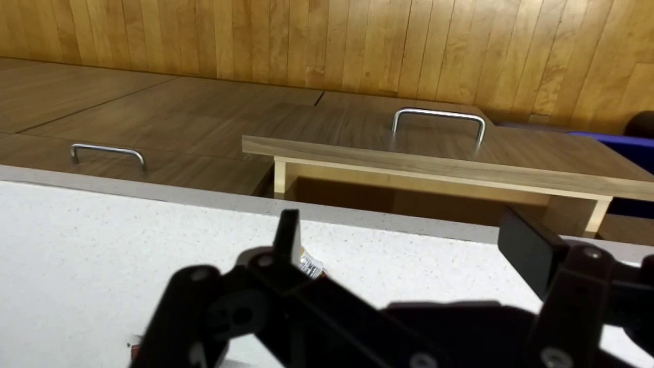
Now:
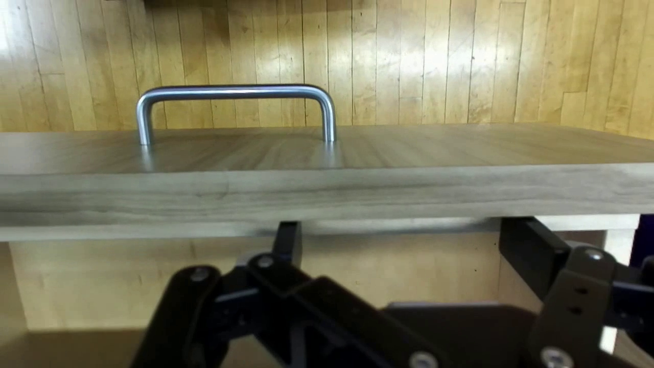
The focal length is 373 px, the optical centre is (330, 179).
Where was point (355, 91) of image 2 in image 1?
[449, 40]
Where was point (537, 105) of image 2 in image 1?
[608, 71]
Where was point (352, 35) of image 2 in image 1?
out of view
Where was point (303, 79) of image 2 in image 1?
[407, 26]
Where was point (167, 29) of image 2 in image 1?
out of view
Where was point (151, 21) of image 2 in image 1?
out of view
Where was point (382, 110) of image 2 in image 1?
[469, 59]
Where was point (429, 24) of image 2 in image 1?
out of view
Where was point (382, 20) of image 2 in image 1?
out of view
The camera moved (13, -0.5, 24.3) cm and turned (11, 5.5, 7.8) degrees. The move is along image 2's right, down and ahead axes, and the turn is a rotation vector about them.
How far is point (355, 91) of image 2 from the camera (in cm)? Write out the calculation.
In image 1: (449, 40)
Lens distortion: small
Without the rotation = (449, 40) rotated by (-11, -5.5, -7.8) degrees = (392, 108)
Disparity in x = 392 - 355 = 37 px
Pixels from centre = 392 - 330 = 62 px
Depth = (focal length * move right - pixels from centre * move ahead) / disparity = (373 * 13 - 62 * 24.3) / 37 = (4849 - 1506.6) / 37 = 3342.4 / 37 = 90.3 cm
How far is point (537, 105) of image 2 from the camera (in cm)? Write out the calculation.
In image 1: (608, 71)
Lens distortion: small
Without the rotation = (608, 71) rotated by (-11, -5.5, -7.8) degrees = (535, 119)
Disparity in y = 119 - 105 = 14 px
Pixels from centre = 119 - 179 = -60 px
Depth = (focal length * move down - pixels from centre * move ahead) / disparity = (373 * (-0.5) - (-60) * 24.3) / 14 = (-186.5 - (-1458)) / 14 = 1271.5 / 14 = 90.8 cm
